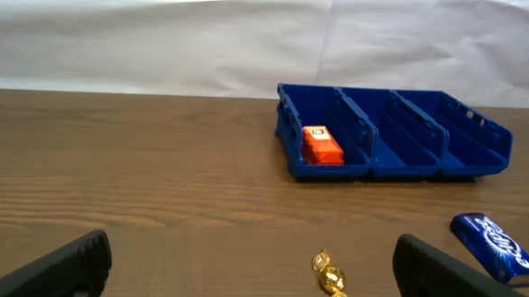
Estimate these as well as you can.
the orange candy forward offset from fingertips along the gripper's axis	27.8 centimetres
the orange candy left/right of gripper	Right
